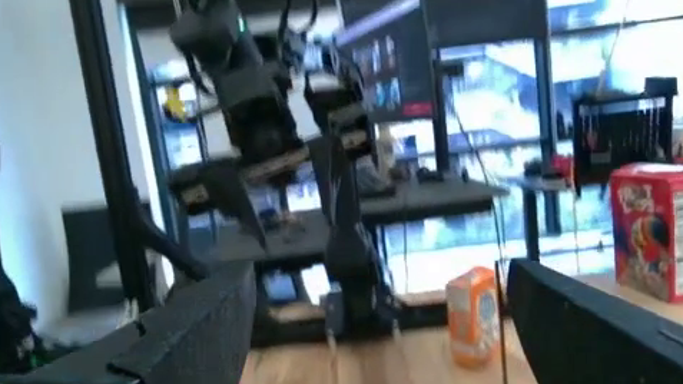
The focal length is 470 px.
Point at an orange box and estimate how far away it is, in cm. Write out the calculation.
Position in the image: (471, 298)
Endpoints: (469, 272), (477, 366)
Apparent span = √((477 - 469)² + (366 - 272)²) = 94 px
Physical span ≈ 12.9 cm
Depth = focal length · physical span / apparent span = 470 · 12.9 / 94 = 64.5 cm
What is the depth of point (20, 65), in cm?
327.8
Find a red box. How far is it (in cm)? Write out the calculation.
Position in the image: (659, 192)
Endpoints: (658, 163), (660, 298)
Apparent span = √((660 - 658)² + (298 - 163)²) = 135 px
Physical span ≈ 12.9 cm
Depth = focal length · physical span / apparent span = 470 · 12.9 / 135 = 44.9 cm
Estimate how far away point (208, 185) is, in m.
0.390
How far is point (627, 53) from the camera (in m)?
3.559
